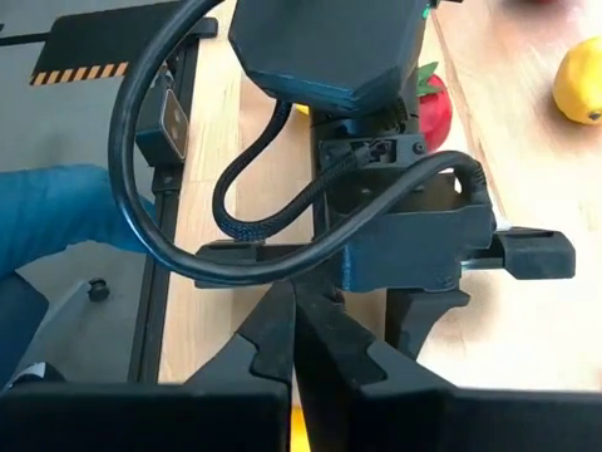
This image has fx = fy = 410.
TCP-closest the yellow fruit located at <597, 82> or the red tomato located at <435, 102> = the red tomato
